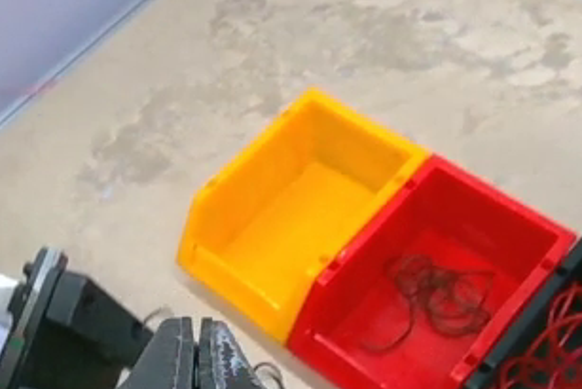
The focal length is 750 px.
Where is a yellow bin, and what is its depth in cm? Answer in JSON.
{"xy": [272, 221], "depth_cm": 64.9}
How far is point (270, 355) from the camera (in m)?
0.587
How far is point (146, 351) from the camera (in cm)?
12.4
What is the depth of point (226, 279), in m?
0.584
